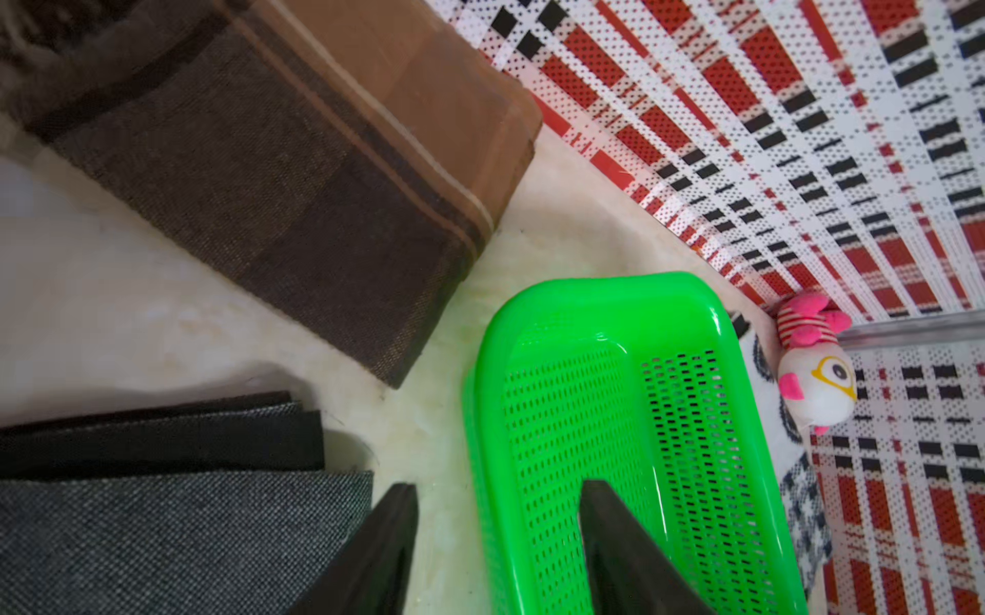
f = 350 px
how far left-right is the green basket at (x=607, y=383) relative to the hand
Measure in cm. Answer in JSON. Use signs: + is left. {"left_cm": -11.1}
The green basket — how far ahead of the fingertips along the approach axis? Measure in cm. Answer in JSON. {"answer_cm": 21.2}
